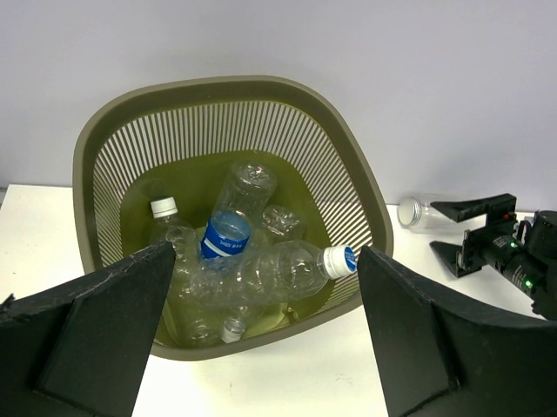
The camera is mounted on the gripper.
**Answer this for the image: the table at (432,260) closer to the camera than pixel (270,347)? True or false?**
False

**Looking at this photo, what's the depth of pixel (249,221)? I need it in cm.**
45.4 centimeters

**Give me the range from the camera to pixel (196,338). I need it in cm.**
47.4 centimeters

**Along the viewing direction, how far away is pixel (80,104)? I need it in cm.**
41.8 centimeters

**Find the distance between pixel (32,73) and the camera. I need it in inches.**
14.7 inches

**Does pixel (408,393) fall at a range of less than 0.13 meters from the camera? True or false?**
True

